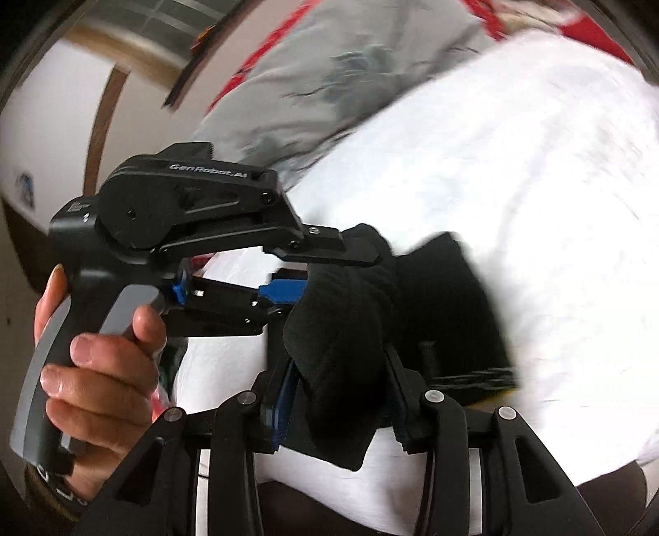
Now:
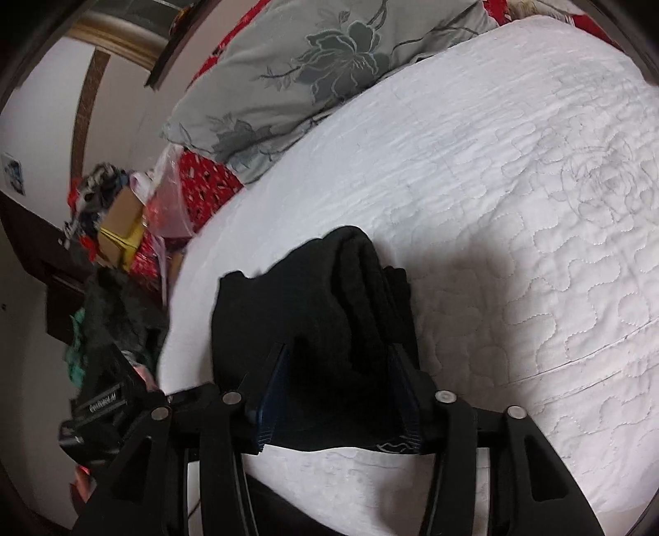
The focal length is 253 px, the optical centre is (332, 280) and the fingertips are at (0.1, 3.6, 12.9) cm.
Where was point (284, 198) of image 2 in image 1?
[319, 204]
